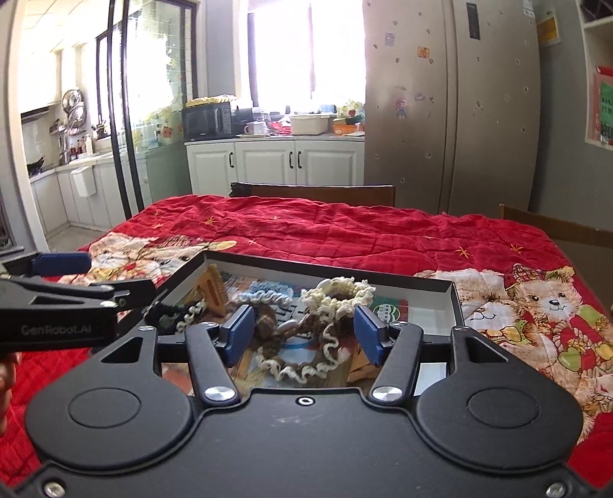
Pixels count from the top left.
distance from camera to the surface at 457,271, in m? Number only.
0.360
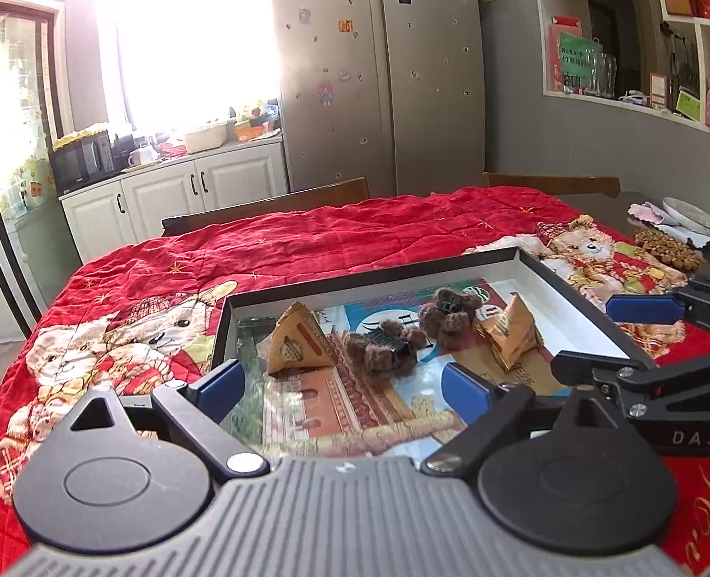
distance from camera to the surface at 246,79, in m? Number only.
1.719
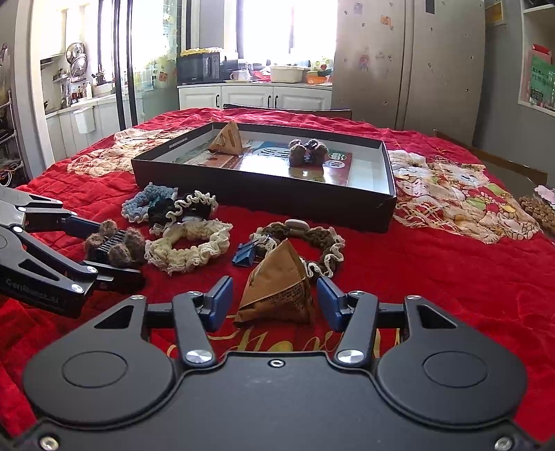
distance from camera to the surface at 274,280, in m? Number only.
0.144
